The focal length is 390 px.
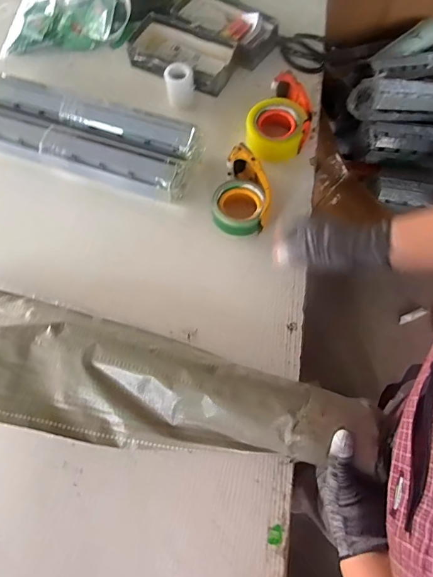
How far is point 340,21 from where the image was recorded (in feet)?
4.577

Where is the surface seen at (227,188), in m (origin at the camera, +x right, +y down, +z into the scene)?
(0.018, -0.169, 0.655)

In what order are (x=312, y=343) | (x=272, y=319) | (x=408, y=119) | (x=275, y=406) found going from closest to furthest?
(x=275, y=406) < (x=272, y=319) < (x=408, y=119) < (x=312, y=343)

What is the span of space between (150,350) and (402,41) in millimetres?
1398

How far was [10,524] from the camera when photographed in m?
0.521

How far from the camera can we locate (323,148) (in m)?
1.131

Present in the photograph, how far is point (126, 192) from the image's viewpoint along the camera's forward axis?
0.682 metres

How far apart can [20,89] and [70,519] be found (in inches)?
28.76

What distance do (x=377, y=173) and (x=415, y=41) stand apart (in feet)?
2.028

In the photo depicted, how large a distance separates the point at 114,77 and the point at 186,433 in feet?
2.458

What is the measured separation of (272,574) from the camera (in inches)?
19.38

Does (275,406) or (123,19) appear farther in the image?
(123,19)

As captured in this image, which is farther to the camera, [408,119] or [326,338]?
[326,338]

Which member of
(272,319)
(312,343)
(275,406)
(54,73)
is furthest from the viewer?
(312,343)

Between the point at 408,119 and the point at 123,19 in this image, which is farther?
the point at 408,119

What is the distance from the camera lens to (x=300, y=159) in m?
0.743

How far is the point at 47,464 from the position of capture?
0.536m

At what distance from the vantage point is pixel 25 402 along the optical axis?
1.709 ft

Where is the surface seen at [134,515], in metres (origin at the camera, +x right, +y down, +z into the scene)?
(-0.106, 0.294, 0.524)

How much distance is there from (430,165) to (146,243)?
902mm

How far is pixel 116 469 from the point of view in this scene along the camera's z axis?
1.768 feet

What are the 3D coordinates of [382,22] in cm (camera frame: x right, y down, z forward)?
(61.7, -98.9, 141.8)

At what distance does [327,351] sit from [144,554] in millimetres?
1137
